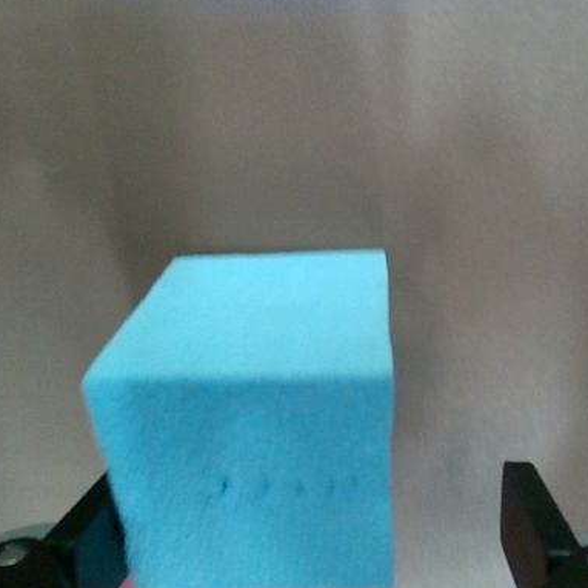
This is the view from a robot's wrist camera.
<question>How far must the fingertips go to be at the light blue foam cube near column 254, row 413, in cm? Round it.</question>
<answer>7</answer>
